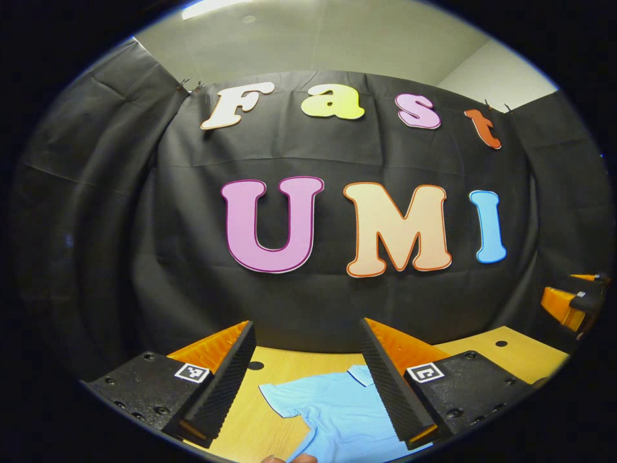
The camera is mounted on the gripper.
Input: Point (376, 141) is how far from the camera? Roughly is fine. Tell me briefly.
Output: Roughly 599 millimeters from the viewpoint.
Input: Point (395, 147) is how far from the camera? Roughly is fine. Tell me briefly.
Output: Roughly 594 millimeters from the viewpoint.
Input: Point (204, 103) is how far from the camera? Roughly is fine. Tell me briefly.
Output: Roughly 703 millimeters from the viewpoint.
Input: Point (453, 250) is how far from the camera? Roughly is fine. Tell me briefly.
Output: Roughly 508 millimeters from the viewpoint.
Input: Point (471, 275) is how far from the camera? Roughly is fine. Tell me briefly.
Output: Roughly 487 millimeters from the viewpoint.
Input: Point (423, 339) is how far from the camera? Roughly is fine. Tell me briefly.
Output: Roughly 506 millimeters from the viewpoint.
